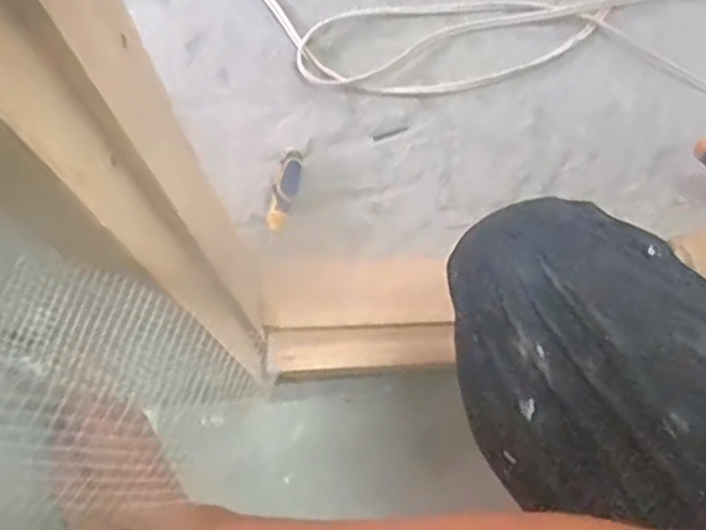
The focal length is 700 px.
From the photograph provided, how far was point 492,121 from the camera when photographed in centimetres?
90.6

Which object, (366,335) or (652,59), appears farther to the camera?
(652,59)

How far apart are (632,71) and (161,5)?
2.098ft

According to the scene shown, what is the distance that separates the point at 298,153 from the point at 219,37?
209mm

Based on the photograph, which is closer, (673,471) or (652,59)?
(673,471)

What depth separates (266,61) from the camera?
92.2 centimetres

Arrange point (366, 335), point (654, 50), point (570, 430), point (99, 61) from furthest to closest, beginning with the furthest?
point (654, 50)
point (366, 335)
point (570, 430)
point (99, 61)

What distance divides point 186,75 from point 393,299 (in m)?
0.411

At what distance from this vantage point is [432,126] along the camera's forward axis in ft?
2.948

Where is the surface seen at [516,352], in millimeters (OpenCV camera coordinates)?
(110, 59, 473)

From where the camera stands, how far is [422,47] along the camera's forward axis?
0.926m

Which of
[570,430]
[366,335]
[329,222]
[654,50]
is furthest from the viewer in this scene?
[654,50]

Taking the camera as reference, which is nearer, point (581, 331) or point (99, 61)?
point (99, 61)

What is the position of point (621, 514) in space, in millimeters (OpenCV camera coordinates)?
(162, 151, 428)

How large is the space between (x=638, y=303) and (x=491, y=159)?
471 mm

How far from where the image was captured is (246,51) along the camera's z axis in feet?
3.044

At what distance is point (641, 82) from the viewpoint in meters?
0.921

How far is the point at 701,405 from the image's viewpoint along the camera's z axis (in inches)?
16.26

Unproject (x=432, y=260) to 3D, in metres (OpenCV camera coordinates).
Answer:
(0.094, -0.006, 0.831)

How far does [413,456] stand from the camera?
2.547 feet

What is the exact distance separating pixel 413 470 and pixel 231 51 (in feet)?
1.892

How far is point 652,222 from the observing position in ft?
2.851

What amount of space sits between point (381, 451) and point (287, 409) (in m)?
0.112
